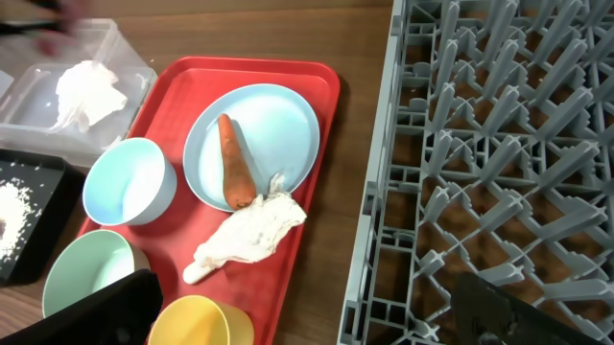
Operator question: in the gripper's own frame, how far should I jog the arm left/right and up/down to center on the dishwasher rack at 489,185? 19.0 centimeters right, 7.4 centimeters down
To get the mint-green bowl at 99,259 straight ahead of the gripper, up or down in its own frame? down
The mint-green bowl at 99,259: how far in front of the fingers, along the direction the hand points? 23.1 centimeters
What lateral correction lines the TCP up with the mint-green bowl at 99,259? 25.7 centimeters left
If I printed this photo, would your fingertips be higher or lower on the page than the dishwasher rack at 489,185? lower
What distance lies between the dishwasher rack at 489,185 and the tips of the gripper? 29.6 centimeters
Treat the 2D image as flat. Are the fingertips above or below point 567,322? above
